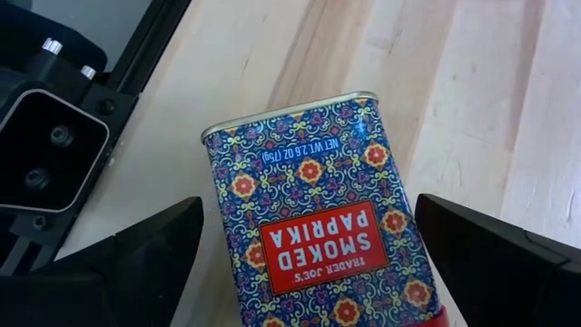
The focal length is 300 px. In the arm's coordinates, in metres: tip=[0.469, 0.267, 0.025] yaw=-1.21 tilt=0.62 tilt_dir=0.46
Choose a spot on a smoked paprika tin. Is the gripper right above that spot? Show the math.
Smoked paprika tin: at (328, 252)
Where the gripper would land: (318, 212)
Offset right in the picture: about 0.002 m
Offset up in the picture: about -0.014 m
Picture right, in the arm's axes = (cos(yaw), sin(yaw)) = (cos(-1.21), sin(-1.21)) = (0.353, -0.936)
Picture up, in the arm's axes = (-sin(yaw), cos(yaw)) = (0.936, 0.353)
Move = offset right * picture right + offset up * picture up = 0.002 * (0.353, -0.936) + (-0.014) * (0.936, 0.353) = (-0.012, -0.007) m
Target = tip + move = (0.469, 0.267) + (-0.012, -0.007) = (0.457, 0.260) m
Distance to move = sqrt((-0.012)^2 + (-0.007)^2) = 0.014 m
Lined up (within 0.02 m)? 0.014 < 0.02, so yes
